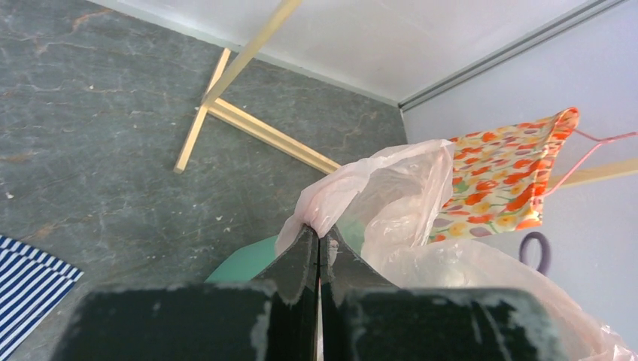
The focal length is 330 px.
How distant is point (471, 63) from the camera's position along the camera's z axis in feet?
2.87

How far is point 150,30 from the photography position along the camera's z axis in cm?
56.7

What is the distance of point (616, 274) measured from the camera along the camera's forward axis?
638mm

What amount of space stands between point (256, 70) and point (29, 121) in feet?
1.31

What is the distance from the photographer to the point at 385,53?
78.9 centimetres

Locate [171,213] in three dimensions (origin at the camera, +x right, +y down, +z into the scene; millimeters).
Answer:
(-241, 51, 513)

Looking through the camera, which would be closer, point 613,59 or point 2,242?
point 2,242

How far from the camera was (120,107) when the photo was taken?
0.51 metres

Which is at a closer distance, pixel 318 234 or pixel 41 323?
pixel 318 234

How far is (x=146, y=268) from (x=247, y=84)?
0.40m

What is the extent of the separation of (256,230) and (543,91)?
730 mm

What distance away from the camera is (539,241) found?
2.439 ft

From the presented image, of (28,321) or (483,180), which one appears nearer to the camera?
(28,321)

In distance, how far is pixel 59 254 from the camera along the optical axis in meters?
0.41

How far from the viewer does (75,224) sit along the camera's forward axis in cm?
43.2

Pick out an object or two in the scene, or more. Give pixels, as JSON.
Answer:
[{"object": "bin", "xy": [240, 265]}]

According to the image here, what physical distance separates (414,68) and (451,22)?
0.17 metres

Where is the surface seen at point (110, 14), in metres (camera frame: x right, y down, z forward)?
(-0.353, -0.276, 0.532)
